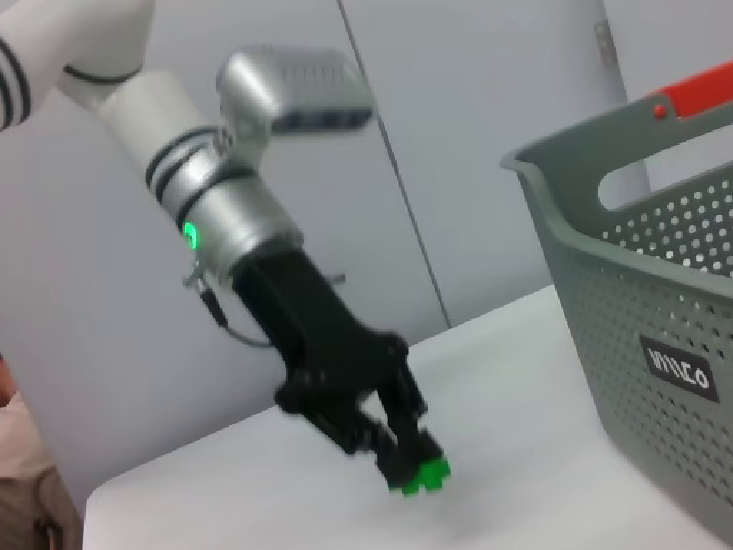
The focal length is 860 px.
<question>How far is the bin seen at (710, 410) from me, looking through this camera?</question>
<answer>39 centimeters</answer>
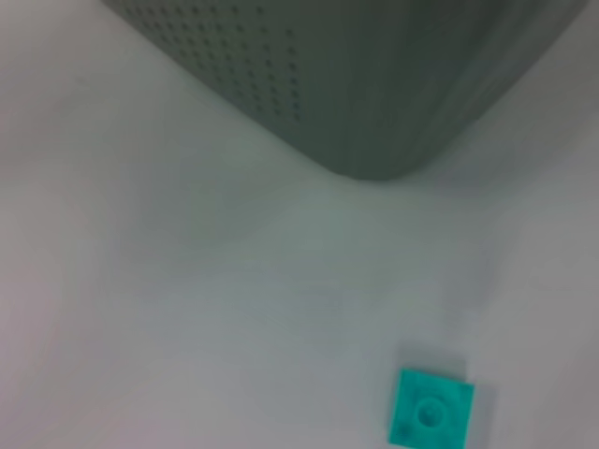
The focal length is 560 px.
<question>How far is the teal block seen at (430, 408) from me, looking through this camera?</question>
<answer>26 centimeters</answer>
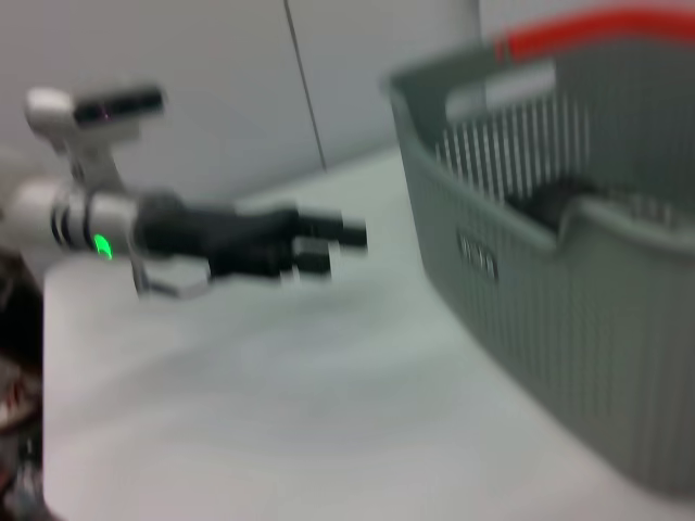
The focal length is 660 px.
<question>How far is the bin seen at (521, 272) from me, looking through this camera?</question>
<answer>40 centimeters</answer>
